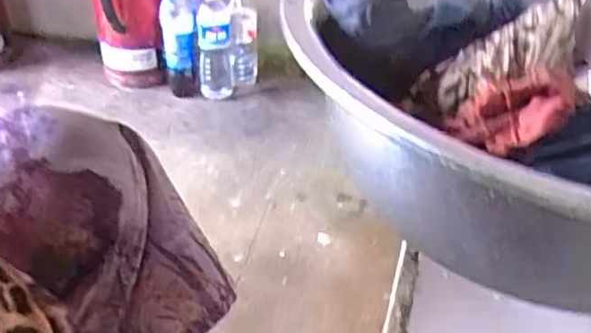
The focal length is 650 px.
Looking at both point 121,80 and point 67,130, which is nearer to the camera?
point 67,130

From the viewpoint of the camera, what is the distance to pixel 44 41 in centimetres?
150.6

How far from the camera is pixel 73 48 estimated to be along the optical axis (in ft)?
4.77

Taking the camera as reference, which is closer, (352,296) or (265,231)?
(352,296)

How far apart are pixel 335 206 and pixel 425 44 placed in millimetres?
630

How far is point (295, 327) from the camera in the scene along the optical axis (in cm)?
84.4

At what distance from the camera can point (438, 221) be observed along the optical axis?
37.4cm

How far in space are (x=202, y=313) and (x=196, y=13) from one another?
89.1 cm

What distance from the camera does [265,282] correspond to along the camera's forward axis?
96.0 centimetres

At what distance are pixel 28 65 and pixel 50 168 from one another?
1337 millimetres

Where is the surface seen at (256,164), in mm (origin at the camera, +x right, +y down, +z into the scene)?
(-70, -3, 1161)

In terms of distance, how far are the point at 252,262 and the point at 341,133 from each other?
0.65 meters

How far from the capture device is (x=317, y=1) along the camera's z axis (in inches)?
17.82

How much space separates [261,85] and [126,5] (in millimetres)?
303

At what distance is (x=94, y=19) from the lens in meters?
1.35

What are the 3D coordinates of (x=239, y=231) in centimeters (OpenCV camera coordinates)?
(-8.9, 10.4, 104.6)

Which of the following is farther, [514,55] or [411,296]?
[411,296]

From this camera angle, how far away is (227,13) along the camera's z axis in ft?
4.13

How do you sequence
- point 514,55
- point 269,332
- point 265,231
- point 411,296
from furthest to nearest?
point 265,231, point 269,332, point 411,296, point 514,55

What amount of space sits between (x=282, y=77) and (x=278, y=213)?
0.32 meters

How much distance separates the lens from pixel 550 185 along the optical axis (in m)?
0.30

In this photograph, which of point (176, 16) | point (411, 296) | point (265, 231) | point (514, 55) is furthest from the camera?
point (176, 16)

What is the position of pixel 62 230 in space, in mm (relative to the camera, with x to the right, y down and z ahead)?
(-125, 34, 353)
